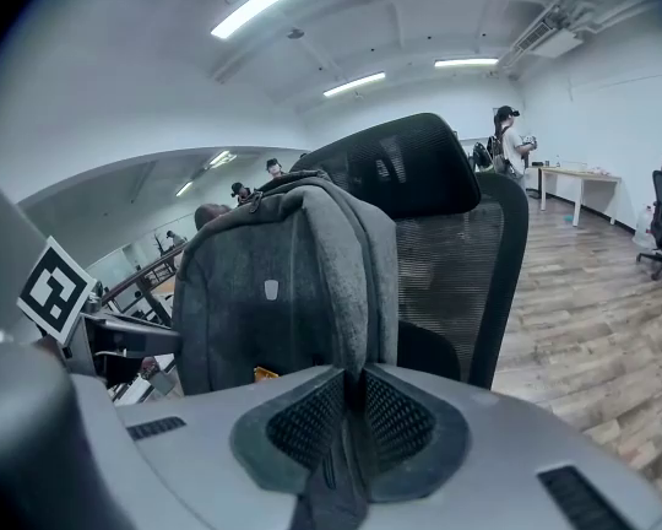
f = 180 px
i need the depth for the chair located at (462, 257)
Around 0.277 metres.
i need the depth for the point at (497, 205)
Around 0.231 metres.
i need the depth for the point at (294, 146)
Around 4.575 metres.
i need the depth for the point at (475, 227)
Around 0.258 metres.
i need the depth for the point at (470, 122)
Around 3.108 metres.
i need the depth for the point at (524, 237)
Around 0.203 metres.
